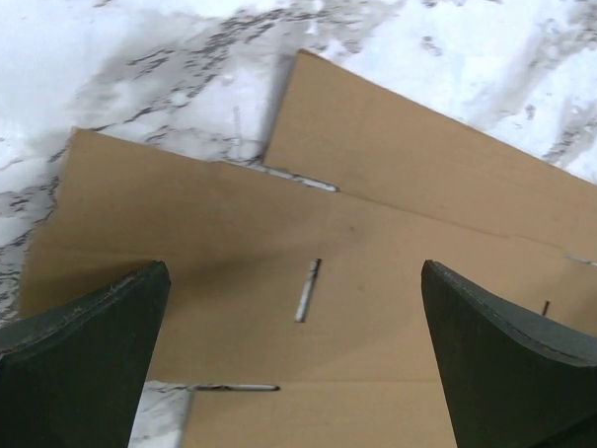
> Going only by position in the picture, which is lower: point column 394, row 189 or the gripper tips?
The gripper tips are lower in the picture.
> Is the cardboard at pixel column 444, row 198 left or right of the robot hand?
I'm going with right.
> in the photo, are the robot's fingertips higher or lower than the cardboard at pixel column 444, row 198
The robot's fingertips are lower in the photo.
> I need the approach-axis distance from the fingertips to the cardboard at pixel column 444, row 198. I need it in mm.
65 mm more.
